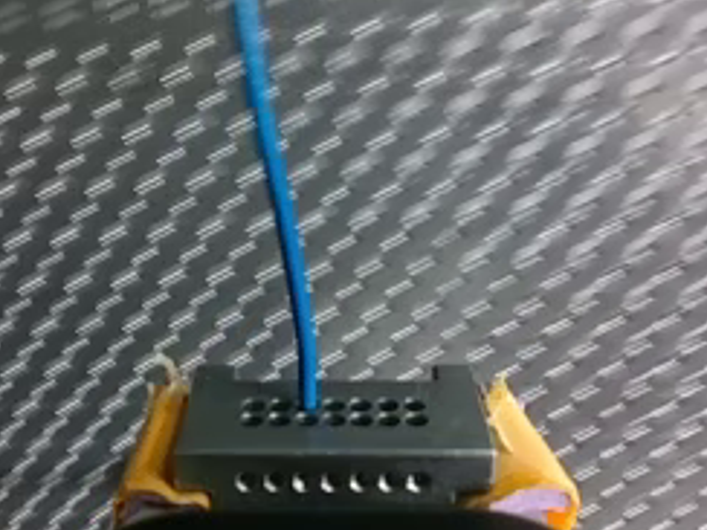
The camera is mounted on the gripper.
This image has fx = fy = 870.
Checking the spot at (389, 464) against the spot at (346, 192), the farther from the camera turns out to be the spot at (346, 192).
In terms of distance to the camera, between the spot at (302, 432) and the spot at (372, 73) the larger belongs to the spot at (372, 73).
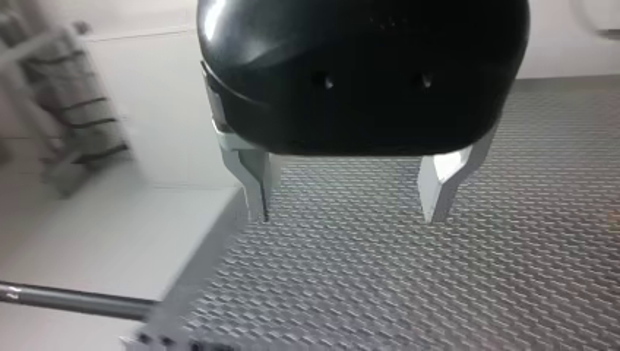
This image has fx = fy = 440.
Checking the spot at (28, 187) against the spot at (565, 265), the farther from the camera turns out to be the spot at (28, 187).
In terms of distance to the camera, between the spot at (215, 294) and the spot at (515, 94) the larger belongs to the spot at (515, 94).
